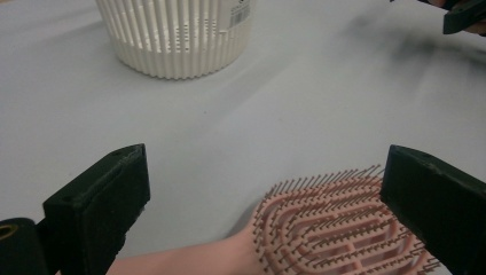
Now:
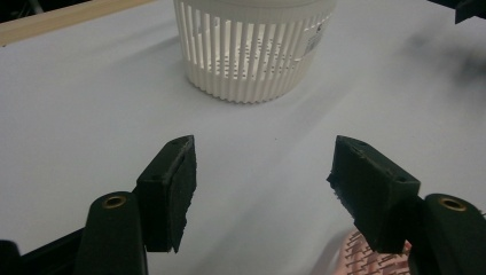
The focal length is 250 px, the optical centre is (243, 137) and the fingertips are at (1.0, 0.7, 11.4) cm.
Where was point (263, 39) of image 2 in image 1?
[188, 14]
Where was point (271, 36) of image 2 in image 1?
[196, 10]
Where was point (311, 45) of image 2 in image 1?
[236, 16]
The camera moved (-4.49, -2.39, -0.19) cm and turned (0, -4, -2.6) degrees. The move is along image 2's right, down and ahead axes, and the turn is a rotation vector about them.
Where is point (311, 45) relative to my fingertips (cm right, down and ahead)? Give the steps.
Same point in image 1: (236, 16)
Lens distortion: small
With the camera's turn undone = (236, 16) rotated by (0, 4, 2.6) degrees = (259, 16)
Parallax in x = 259 - 311 = -52 px
Pixels from centre = 259 - 243 = 16 px
Depth = (focal length × move right - pixels from centre × move ahead) / parallax = (250 × (-4.49) - 16 × (-0.19)) / (-52) = (-1122.5 - (-3.04)) / (-52) = -1119.46 / (-52) = 21.5 cm
Right of the camera = (x - centre x) × depth / focal length = (311 - 243) × 21.5 / 250 = 5.8 cm
Down from the camera = (y - centre y) × depth / focal length = (45 - 137) × 21.5 / 250 = -7.9 cm
Offset = (right, down, depth) - fingertips = (5.8, -7.9, 21.5) - (1.0, 0.7, 11.4) = (4.8, -8.6, 10.1) cm
If I closed now, would that point be between the fingertips? no
